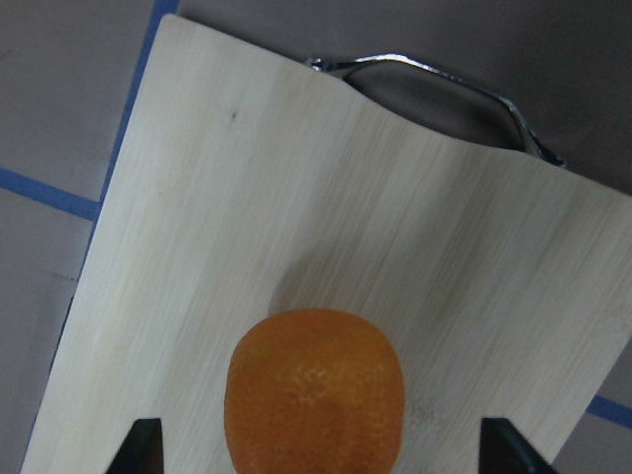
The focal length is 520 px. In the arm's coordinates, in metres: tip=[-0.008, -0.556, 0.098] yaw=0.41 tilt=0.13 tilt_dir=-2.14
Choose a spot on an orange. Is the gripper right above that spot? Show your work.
Orange: at (316, 406)
Spot straight below the gripper: (318, 404)
Gap right in the picture ≈ 0.000 m
Gap up in the picture ≈ -0.001 m
Picture right, in the arm's axes = (cos(yaw), sin(yaw)) = (cos(0.41), sin(0.41)) = (0.917, 0.399)
Picture up, in the arm's axes = (-sin(yaw), cos(yaw)) = (-0.399, 0.917)
Move = gap right × picture right + gap up × picture up = 0.000 × (0.917, 0.399) + (-0.001) × (-0.399, 0.917) = (0.000, -0.001) m
Target = tip + move = (-0.008, -0.556) + (0.000, -0.001) = (-0.008, -0.557) m
Distance to move = √(0.000² + (-0.001)²) = 0.001 m
Lined up (within 0.02 m)? 0.001 < 0.02, so yes
